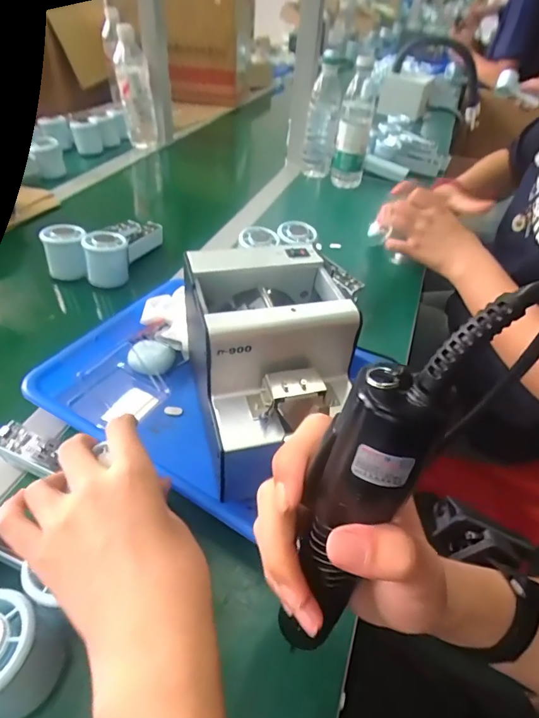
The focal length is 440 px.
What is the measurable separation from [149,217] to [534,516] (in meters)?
1.065

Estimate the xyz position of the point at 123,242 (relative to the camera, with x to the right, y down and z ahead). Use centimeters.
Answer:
(-19.8, -15.8, 59.8)

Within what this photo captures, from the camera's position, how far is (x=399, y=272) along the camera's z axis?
2.341ft

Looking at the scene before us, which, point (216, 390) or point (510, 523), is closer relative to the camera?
point (216, 390)

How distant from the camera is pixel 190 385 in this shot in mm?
465

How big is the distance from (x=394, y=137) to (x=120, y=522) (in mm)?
1077

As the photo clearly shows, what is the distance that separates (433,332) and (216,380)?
543 millimetres

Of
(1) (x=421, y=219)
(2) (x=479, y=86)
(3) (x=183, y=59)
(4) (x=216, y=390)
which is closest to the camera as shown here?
(4) (x=216, y=390)

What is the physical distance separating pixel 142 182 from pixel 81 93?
0.460 m

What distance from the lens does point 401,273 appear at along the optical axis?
2.344 ft

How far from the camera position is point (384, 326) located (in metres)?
0.651

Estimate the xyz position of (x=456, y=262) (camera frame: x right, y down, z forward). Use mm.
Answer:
(239, -123, 566)

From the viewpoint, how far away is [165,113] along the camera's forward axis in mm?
1037

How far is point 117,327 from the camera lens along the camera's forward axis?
50.7 cm

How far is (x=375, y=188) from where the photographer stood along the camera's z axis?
99.5cm

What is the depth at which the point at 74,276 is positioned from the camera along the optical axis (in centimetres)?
61.4

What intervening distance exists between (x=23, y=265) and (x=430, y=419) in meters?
0.823

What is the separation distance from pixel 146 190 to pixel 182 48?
1.817 feet

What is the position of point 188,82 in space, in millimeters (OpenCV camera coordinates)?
(-258, -877, 1404)

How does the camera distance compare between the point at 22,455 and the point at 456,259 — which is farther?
the point at 456,259

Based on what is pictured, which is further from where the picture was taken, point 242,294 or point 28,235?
point 28,235

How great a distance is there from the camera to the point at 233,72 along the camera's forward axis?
131.3 centimetres

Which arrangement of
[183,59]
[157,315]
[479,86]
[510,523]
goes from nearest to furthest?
[157,315]
[510,523]
[183,59]
[479,86]
